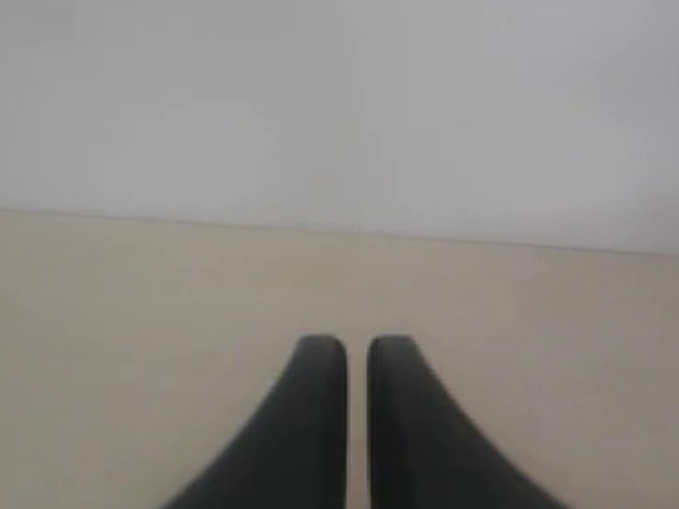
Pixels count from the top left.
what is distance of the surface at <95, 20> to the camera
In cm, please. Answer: Around 61.6 cm
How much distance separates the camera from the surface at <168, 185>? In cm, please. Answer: Around 66.9 cm
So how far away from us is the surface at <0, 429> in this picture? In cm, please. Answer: Around 47.1 cm
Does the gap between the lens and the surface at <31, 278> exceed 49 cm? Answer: Yes
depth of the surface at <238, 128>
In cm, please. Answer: Around 63.7 cm
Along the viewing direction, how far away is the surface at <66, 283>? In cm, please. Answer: Around 60.8 cm
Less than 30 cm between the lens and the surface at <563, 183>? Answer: No
